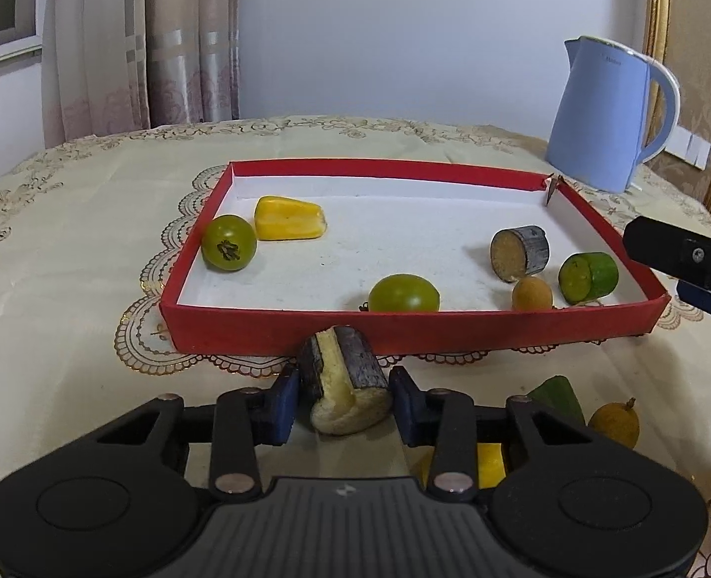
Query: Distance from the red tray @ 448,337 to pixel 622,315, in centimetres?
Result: 11.7
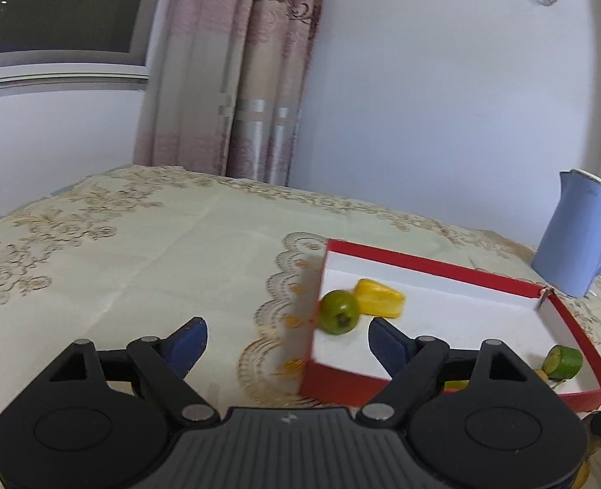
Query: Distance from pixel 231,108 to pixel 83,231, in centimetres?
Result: 63.3
